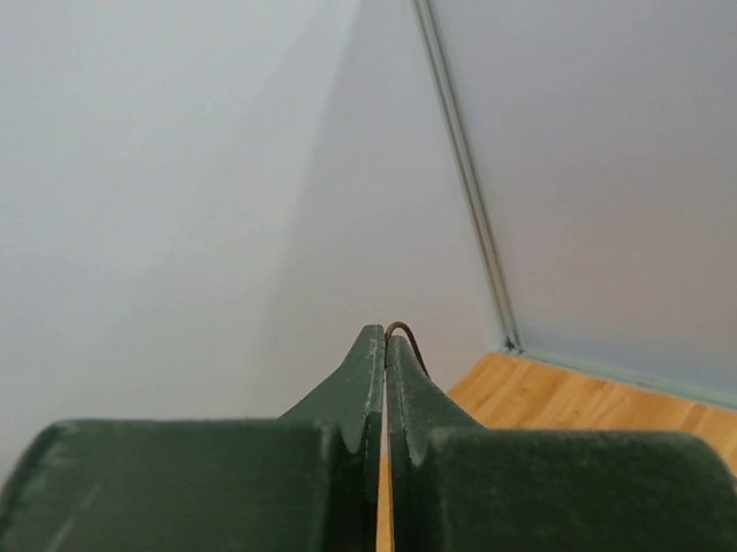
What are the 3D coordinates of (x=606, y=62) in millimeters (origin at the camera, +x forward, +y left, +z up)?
(753, -369, 331)

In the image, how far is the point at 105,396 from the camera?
0.654 m

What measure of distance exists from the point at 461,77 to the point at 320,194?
0.379 metres

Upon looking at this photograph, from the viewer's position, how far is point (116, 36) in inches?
24.32

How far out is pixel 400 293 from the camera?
0.973 meters

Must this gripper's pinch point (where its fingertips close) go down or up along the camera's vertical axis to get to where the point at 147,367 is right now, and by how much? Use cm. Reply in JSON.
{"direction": "down", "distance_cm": 10.5}

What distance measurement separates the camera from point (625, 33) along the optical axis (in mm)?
715

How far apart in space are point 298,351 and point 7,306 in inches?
15.88

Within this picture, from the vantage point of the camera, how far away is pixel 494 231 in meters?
1.082

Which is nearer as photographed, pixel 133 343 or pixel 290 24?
pixel 133 343

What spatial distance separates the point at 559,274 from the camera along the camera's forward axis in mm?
1013

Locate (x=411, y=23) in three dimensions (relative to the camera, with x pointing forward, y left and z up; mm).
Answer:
(916, -80, 467)

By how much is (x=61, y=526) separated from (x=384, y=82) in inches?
36.75

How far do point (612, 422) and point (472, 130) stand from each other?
0.610 metres

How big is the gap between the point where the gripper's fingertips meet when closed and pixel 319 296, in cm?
70.9

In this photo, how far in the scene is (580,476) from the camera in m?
0.032

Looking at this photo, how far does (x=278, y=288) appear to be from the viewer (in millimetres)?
799

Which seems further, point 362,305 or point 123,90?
point 362,305

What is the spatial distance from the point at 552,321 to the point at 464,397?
0.848 ft

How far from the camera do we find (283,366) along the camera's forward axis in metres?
0.822

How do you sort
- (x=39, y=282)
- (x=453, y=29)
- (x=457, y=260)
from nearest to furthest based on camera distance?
1. (x=39, y=282)
2. (x=453, y=29)
3. (x=457, y=260)

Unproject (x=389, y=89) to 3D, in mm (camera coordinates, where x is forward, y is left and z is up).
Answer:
(899, -39, 338)

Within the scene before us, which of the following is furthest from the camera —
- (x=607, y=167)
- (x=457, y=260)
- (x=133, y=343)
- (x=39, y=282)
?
(x=457, y=260)

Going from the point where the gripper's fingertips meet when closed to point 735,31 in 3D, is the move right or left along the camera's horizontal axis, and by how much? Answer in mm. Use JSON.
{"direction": "right", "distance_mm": 471}

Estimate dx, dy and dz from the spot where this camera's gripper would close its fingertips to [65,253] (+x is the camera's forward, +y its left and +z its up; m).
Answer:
(0.460, 0.370, 0.047)

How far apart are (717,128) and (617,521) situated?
0.847m

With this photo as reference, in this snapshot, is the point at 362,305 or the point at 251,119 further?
the point at 362,305
